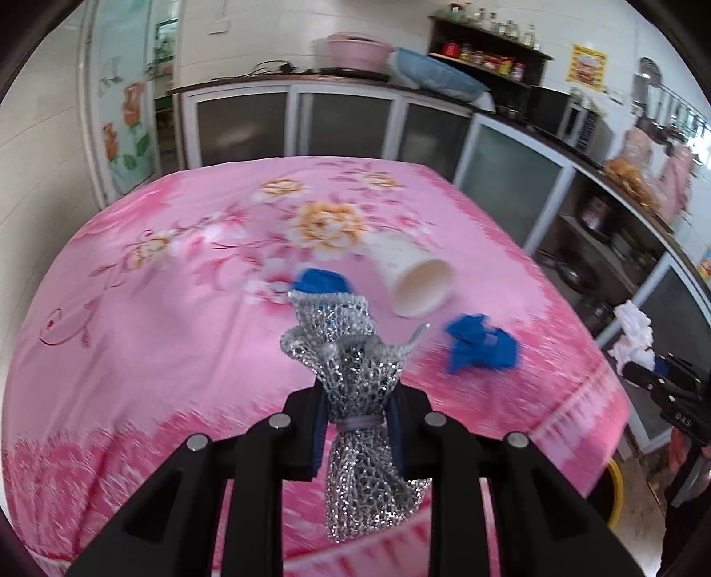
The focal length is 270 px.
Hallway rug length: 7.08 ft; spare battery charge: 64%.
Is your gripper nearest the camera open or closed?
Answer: It is closed on a silvery mesh bundle.
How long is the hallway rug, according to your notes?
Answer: 7.08 ft
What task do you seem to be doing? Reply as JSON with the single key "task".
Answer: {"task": "clearing crumpled items off the table"}
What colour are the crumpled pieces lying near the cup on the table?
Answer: Bright blue
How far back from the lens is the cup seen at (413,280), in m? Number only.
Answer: 0.255
